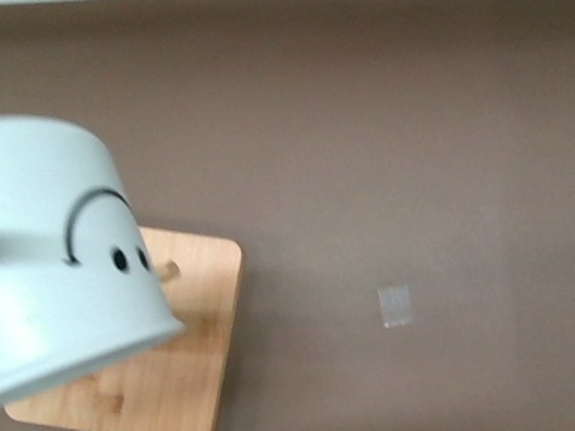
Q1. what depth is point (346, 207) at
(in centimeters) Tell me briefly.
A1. About 47.1 cm from the camera.

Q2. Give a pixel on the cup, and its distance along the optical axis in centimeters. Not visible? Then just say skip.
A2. (14, 273), 19.0 cm

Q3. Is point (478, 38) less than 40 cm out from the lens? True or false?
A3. false

